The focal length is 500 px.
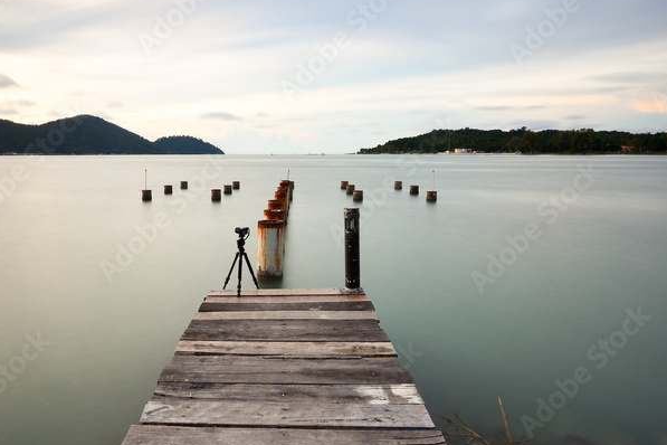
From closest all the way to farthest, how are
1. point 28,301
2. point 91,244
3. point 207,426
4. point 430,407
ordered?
1. point 207,426
2. point 430,407
3. point 28,301
4. point 91,244

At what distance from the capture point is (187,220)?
820 inches

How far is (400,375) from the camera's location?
4572 mm

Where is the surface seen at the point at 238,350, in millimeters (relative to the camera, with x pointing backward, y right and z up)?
(-4984, -989, -1307)

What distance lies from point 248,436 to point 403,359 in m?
4.38

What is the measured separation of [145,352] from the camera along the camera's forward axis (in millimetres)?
7266

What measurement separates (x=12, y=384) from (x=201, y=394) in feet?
12.5

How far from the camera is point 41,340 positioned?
7.47 m

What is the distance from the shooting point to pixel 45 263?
1246 cm

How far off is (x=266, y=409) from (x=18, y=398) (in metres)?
3.95

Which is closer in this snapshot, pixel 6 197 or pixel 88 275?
pixel 88 275

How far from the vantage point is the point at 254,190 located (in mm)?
40701

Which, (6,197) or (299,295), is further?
(6,197)

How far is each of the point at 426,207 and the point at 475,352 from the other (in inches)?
819

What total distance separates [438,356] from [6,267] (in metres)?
10.8

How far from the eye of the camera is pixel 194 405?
3822mm

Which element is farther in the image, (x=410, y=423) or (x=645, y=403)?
(x=645, y=403)

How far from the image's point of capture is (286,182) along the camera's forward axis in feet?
94.1

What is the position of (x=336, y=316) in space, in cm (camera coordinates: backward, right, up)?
(-606, 0, -114)

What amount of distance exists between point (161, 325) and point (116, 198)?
2456 centimetres

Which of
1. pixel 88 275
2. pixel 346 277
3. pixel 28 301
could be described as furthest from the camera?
pixel 88 275

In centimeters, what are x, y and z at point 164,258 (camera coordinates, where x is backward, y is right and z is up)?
(-1346, -479, -104)

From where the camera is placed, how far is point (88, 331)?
313 inches
